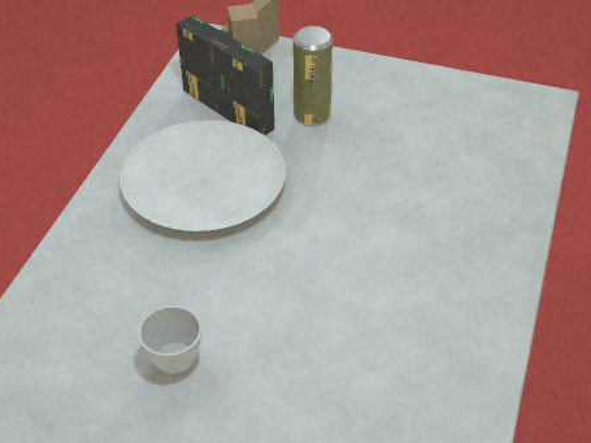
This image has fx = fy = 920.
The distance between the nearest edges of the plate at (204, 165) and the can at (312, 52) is 7.0 centimeters.
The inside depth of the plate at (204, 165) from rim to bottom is 2.1 centimeters.
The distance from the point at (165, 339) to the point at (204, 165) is 30.1 centimeters.
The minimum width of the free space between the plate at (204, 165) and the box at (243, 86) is 0.7 centimeters.
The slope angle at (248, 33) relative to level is 90°.
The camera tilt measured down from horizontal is 45°.
